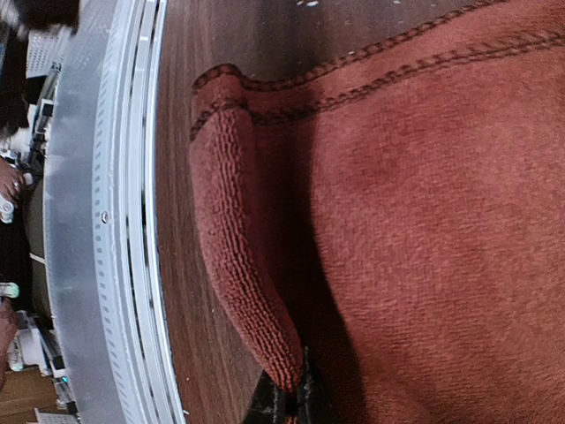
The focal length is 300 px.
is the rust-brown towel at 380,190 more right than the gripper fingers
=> yep
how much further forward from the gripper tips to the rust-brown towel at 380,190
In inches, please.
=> 0.7 inches
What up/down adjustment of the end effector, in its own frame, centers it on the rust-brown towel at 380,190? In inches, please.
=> up by 2.3 inches
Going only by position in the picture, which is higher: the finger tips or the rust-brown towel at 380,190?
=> the rust-brown towel at 380,190
